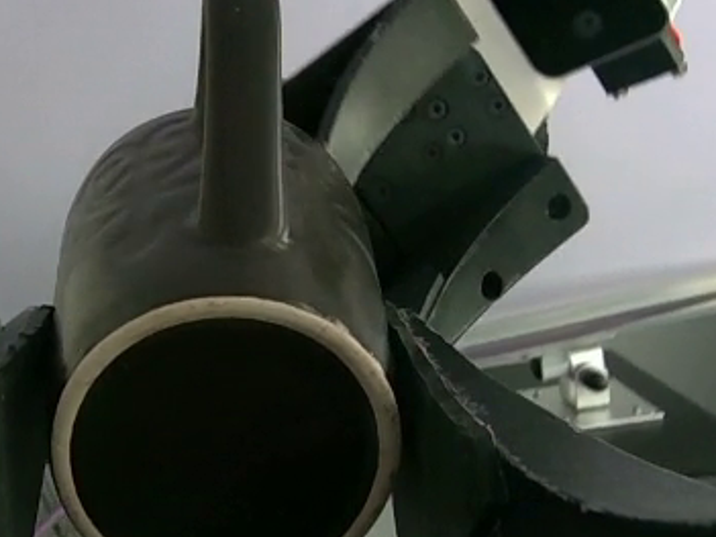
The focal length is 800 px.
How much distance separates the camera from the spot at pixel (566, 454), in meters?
0.085m, roughly.

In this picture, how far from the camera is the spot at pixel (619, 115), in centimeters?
76.1cm from the camera.

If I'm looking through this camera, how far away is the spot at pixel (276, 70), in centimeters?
It's 12.0cm away.

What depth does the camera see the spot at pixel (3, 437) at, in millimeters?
Estimated at 105mm.

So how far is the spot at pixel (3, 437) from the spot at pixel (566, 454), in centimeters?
I get 7.3cm.

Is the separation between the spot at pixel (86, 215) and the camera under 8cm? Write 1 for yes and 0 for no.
0

